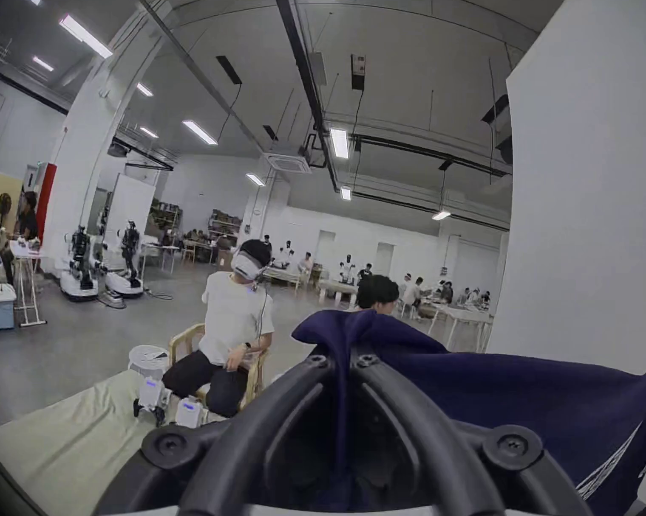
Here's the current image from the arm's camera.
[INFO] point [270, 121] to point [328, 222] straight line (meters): 4.14
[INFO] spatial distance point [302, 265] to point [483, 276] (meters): 7.04
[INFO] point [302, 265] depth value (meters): 8.74
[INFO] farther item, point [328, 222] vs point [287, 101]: point [328, 222]
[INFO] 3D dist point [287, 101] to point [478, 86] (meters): 4.84
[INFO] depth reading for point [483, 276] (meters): 8.09
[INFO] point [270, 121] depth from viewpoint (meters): 7.05
